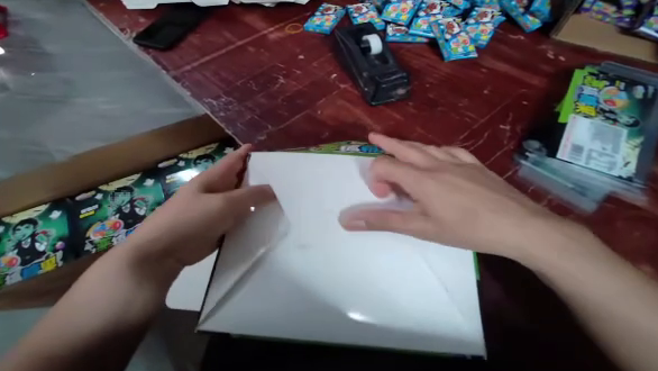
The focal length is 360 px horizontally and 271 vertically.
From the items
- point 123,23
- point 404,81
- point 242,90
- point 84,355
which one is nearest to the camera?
point 84,355

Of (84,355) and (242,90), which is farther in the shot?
(242,90)

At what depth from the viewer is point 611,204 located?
43.5 cm

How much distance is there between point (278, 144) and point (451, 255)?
0.256 meters

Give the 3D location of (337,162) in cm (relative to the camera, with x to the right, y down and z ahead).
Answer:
(0.7, -3.0, 34.8)

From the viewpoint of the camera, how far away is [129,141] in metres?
0.694

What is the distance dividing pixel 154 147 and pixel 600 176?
0.743m

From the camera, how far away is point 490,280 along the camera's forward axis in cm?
41.6

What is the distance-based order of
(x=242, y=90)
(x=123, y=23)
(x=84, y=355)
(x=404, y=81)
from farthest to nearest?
1. (x=123, y=23)
2. (x=242, y=90)
3. (x=404, y=81)
4. (x=84, y=355)

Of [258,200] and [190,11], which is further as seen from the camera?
[190,11]

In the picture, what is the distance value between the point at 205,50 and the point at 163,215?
1.428 ft

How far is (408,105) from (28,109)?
1.620 metres

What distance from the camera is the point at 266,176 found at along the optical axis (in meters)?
0.349

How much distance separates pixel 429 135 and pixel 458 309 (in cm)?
26.0

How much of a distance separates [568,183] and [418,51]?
30.7cm

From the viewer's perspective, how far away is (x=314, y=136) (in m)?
0.472

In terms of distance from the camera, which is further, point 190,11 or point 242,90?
point 190,11

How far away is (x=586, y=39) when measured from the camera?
52.5cm

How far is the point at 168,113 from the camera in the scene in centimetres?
128.5

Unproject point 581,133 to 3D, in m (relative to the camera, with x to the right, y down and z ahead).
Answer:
(0.293, -0.083, 0.439)

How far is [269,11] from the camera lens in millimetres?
572

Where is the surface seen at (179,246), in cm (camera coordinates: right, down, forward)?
(-10.7, 5.6, 27.1)

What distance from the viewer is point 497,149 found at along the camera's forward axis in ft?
1.527
